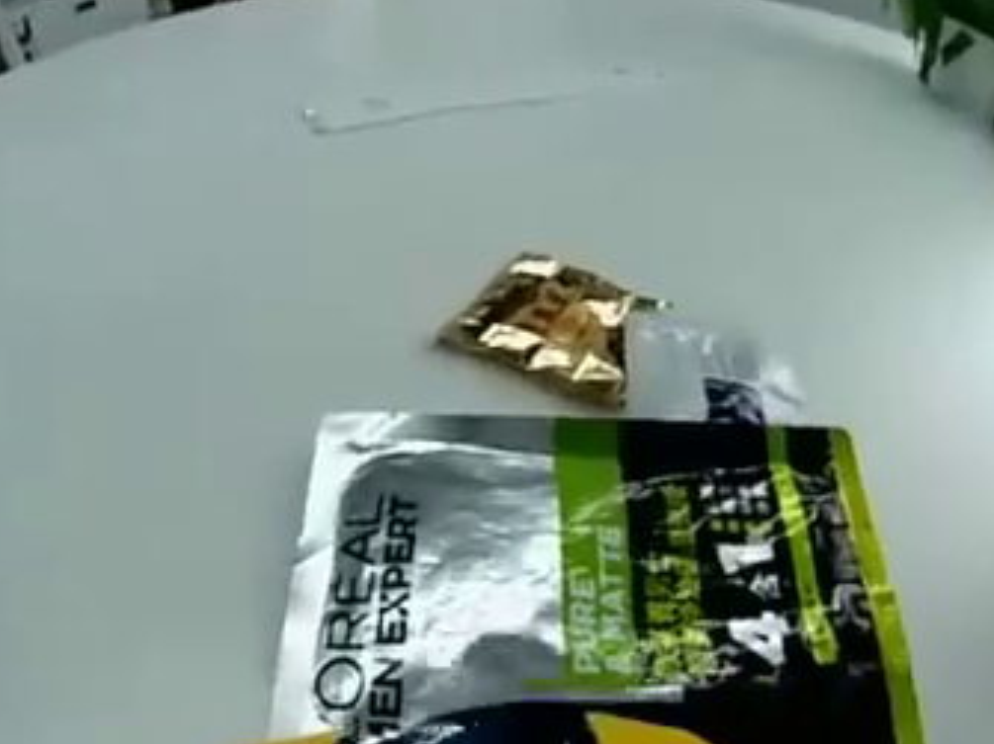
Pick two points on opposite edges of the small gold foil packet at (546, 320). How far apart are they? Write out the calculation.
Physical size ≈ 5.4 cm
Endpoints: (481, 294), (624, 351)
Apparent size = √((624 − 481)² + (351 − 294)²) = 154 px
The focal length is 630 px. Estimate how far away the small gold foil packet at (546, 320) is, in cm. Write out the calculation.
Distance from the camera = focal length × physical size ÷ apparent size = 630 × 5.4 ÷ 154 = 22.1 cm
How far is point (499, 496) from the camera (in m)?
0.163
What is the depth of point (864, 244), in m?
0.258
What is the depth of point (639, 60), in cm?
44.3
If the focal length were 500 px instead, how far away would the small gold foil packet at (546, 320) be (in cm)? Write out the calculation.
Distance from the camera = focal length × physical size ÷ apparent size = 500 × 5.4 ÷ 154 = 17.5 cm
